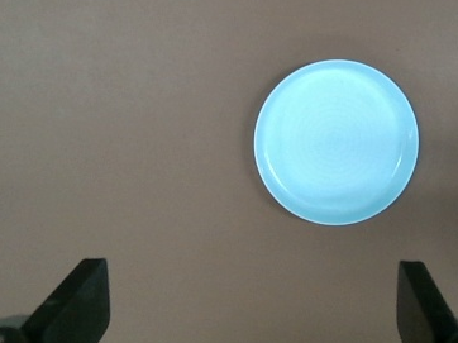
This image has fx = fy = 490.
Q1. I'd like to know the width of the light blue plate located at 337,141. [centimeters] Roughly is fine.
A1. Maybe 19 cm.

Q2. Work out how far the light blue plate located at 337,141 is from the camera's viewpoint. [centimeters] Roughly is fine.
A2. Maybe 56 cm.

